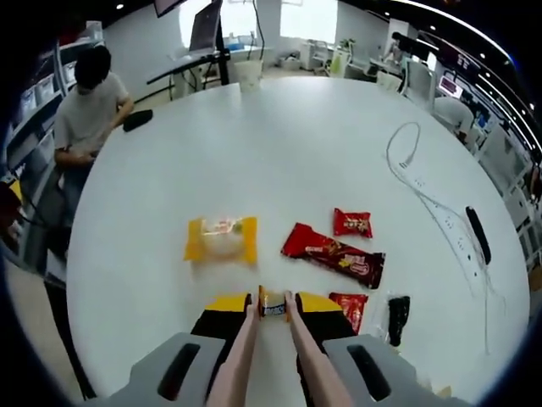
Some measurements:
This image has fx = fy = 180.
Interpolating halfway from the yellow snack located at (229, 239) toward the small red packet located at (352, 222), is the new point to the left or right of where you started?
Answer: right
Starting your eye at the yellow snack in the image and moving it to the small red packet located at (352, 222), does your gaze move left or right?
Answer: right
